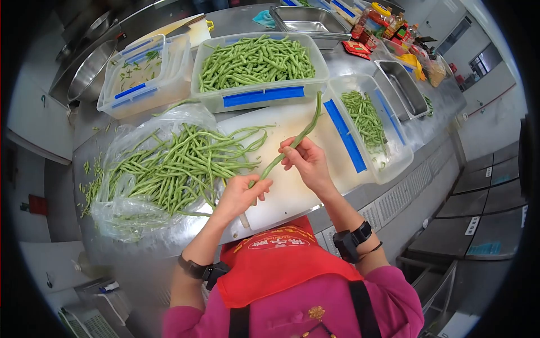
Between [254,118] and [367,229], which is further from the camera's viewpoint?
[254,118]

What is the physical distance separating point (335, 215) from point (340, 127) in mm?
283

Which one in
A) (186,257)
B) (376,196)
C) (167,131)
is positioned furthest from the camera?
(376,196)

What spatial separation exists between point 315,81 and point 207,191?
45.2cm

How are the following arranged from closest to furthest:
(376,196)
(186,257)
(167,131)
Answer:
(186,257) < (167,131) < (376,196)

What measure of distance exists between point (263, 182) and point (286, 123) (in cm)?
29.1

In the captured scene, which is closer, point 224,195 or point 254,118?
point 224,195

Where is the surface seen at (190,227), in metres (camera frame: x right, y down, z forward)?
(-0.244, 0.211, 0.469)

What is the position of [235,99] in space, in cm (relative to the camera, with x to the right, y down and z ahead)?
(-9.4, -16.9, 46.6)

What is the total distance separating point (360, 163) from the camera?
0.451m

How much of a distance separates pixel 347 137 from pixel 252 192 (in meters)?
0.329

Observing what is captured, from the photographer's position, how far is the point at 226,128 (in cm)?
52.4

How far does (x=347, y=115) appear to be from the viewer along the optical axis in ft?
1.474

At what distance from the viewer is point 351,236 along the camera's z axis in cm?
29.0

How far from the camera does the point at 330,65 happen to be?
26.19 inches

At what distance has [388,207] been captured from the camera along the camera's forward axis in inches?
55.06

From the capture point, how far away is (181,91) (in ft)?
1.720

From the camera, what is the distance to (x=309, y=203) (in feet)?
1.636

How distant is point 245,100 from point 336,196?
0.350 m

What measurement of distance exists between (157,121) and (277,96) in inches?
15.12

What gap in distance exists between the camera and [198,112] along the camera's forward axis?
0.494 m

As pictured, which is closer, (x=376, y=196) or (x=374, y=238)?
(x=374, y=238)

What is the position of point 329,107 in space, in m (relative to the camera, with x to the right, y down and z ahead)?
(0.184, -0.158, 0.491)
